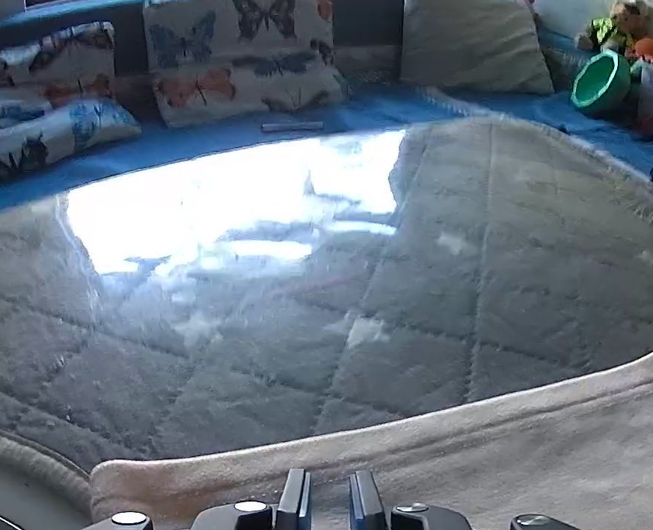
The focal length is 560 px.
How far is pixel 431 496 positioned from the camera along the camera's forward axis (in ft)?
0.56

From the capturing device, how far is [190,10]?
1.48 metres

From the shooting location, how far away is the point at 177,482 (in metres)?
0.17

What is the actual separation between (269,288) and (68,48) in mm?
1424

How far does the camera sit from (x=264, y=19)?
61.88 inches

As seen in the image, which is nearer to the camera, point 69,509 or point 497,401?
point 69,509

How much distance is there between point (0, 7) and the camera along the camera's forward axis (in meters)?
1.36

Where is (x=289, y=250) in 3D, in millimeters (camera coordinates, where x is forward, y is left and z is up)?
(303, 20, 8)

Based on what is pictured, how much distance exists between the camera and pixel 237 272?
0.28m

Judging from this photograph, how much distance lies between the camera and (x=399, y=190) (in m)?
0.37

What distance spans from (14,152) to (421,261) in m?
1.23

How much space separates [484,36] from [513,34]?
129 mm

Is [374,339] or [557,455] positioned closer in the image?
[557,455]

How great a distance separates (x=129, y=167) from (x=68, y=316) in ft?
3.49

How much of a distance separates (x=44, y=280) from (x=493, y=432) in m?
0.24

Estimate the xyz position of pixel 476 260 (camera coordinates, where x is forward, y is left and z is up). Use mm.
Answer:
(304, -83, 4)

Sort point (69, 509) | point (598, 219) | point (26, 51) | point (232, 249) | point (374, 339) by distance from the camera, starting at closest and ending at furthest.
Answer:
1. point (69, 509)
2. point (374, 339)
3. point (232, 249)
4. point (598, 219)
5. point (26, 51)

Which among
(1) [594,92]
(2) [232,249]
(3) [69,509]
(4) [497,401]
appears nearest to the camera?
(3) [69,509]

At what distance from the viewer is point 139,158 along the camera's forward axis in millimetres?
1264

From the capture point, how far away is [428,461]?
18.1cm

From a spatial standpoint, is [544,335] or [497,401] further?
[544,335]

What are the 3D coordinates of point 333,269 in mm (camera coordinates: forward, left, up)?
(289, -3, -2)

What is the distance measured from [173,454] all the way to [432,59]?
6.212 feet
